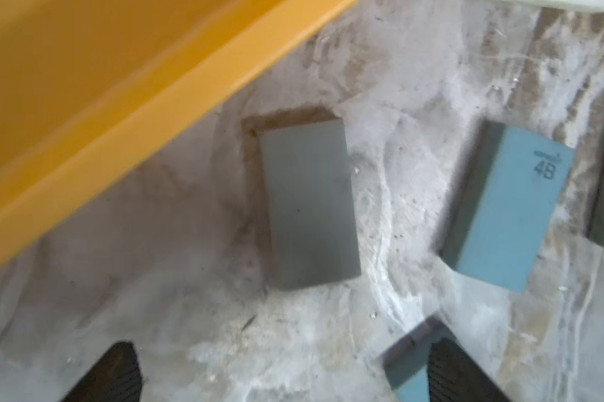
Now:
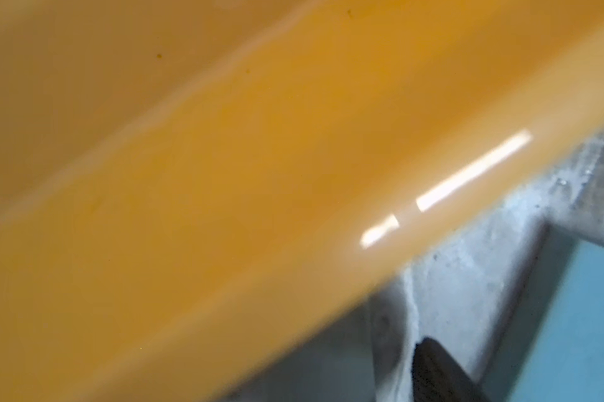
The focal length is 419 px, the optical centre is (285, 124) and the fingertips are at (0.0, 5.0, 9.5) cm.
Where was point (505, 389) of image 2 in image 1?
[459, 246]
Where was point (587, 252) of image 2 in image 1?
[513, 134]
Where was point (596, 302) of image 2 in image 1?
[522, 173]
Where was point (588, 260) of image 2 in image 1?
[514, 140]
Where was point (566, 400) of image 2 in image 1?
[505, 254]
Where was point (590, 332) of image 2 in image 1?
[519, 198]
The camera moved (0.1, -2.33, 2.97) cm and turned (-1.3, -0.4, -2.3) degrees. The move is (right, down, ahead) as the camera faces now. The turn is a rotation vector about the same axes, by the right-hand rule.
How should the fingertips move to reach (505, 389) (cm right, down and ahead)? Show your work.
Match in image 1: (459, 246)
Lens distortion: small
Corrected for the turn = (459, 246) rotated by (1.3, 0.4, 2.3) degrees = (456, 243)
Disparity in y = 243 − 389 = -146 px
Pixels from centre = 243 − 124 = 119 px
Depth = (focal length × move down − pixels from centre × move ahead) / disparity = (419 × (-2.33) − 119 × 2.97) / (-146) = (-976.27 − 353.43) / (-146) = -1329.7 / (-146) = 9.1 cm
Right of the camera ≈ 4.8 cm
Down from the camera ≈ 5.4 cm
Offset = (right, down, depth) − fingertips = (4.8, 5.4, 9.1) − (0.0, 5.0, 9.5) = (4.8, 0.4, -0.4) cm
If I closed now, would that point be between the fingertips? maybe
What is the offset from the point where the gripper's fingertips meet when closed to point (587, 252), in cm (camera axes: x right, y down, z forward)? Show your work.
Match in image 1: (513, 134)
Lens distortion: small
Corrected for the turn = (513, 134) rotated by (1.3, 0.4, 2.3) degrees = (516, 134)
Disparity in y = 134 − 252 = -118 px
Pixels from centre = 134 − 124 = 10 px
Depth = (focal length × move down − pixels from centre × move ahead) / disparity = (419 × (-2.33) − 10 × 2.97) / (-118) = (-976.27 − 29.7) / (-118) = -1005.97 / (-118) = 8.5 cm
Right of the camera ≈ 6.2 cm
Down from the camera ≈ 2.4 cm
Offset = (right, down, depth) − fingertips = (6.2, 2.4, 8.5) − (0.0, 5.0, 9.5) = (6.2, -2.6, -1.0) cm
If I closed now, would that point be between the fingertips? no
